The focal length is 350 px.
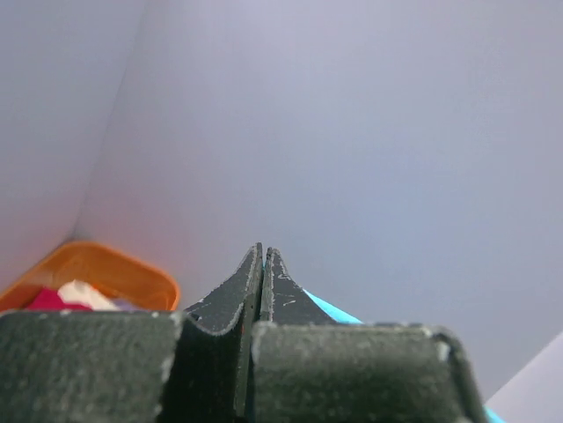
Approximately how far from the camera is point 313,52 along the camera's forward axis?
60.0cm

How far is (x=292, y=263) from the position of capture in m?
0.80

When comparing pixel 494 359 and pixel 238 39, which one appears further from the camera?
pixel 494 359

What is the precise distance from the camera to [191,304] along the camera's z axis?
0.85 metres

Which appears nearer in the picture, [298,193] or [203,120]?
[203,120]

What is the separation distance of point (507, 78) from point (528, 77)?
0.04 meters

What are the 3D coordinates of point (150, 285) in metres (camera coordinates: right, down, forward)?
(-0.309, 0.170, 0.821)

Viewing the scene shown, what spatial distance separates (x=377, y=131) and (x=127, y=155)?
0.50m

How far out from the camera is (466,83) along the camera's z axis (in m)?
0.61

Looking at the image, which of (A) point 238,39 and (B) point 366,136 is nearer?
(A) point 238,39

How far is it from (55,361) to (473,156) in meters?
0.76

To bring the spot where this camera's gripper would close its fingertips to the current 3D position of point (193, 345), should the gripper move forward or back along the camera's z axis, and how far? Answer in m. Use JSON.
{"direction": "back", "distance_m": 0.108}

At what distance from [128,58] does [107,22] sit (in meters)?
0.12

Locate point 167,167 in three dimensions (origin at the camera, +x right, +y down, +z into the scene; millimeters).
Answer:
(-234, -95, 713)

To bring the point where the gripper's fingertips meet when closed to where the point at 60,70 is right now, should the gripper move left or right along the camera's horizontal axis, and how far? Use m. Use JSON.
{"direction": "left", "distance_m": 0.279}

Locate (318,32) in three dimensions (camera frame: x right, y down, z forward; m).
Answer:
(0.065, -0.310, 0.584)

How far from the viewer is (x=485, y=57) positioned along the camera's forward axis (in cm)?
59.1

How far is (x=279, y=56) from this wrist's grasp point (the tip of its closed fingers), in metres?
0.54

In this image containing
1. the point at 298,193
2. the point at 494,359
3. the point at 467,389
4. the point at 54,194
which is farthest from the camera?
the point at 494,359

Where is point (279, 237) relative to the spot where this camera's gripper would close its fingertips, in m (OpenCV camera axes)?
(0.004, 0.035, 0.623)

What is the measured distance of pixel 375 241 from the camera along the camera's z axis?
767 millimetres

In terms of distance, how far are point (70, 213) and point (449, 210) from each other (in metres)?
0.78

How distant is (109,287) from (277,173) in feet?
1.62

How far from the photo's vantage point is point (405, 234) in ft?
2.48

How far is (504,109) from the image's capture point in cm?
62.6

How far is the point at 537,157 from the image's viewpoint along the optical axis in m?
0.66

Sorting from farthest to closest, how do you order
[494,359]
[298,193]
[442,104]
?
[494,359], [298,193], [442,104]
